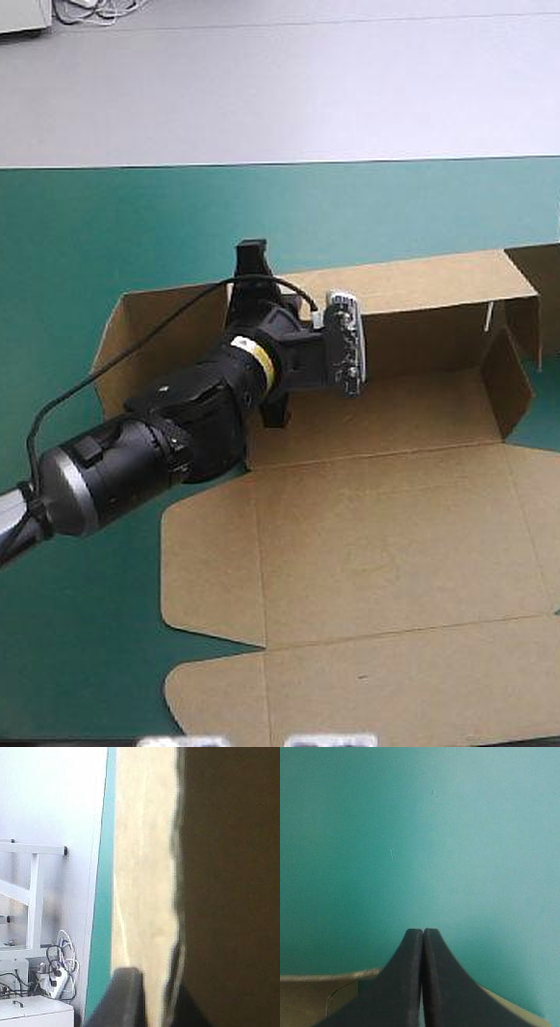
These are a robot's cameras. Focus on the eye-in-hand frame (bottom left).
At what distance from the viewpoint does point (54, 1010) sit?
10.250ft

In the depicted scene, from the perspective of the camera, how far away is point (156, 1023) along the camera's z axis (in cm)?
9.3

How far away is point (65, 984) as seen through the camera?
3525mm

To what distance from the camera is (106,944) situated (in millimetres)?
556
